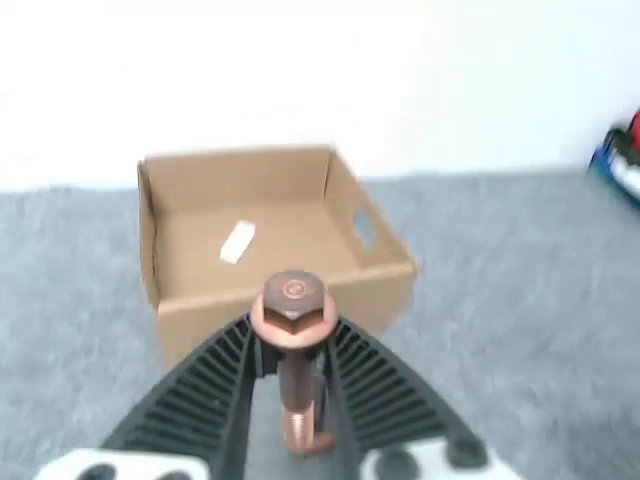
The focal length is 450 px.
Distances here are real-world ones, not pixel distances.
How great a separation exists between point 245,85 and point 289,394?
38.2 cm

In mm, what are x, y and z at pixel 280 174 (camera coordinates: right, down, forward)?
(-39, -67, 459)

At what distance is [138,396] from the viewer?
1.000 ft

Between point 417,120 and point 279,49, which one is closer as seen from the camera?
point 279,49

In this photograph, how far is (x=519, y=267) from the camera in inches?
18.23

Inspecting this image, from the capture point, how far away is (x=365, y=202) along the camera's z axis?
41.4 centimetres

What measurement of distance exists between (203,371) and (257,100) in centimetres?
40.6

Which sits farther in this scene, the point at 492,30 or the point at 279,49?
the point at 492,30

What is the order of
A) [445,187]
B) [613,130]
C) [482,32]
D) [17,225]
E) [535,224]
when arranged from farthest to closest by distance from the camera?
1. [613,130]
2. [445,187]
3. [535,224]
4. [482,32]
5. [17,225]

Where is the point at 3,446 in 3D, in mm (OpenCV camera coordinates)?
(-188, 123, 268)

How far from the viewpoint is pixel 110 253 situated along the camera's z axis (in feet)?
1.31

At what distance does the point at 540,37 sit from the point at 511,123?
10.3cm

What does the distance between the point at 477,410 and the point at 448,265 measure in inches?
6.13

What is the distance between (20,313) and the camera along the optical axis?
13.43 inches

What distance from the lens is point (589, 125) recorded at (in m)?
0.61

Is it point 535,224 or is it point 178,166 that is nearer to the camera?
point 178,166

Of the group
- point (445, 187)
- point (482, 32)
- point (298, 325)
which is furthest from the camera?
point (445, 187)

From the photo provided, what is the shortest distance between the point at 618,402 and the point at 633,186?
1.094 ft

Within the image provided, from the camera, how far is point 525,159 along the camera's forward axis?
618 mm

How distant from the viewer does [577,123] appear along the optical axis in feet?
1.97

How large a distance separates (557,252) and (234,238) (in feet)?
1.13

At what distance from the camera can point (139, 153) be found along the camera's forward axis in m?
0.47

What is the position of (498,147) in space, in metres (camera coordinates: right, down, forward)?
(0.235, -0.121, 0.590)
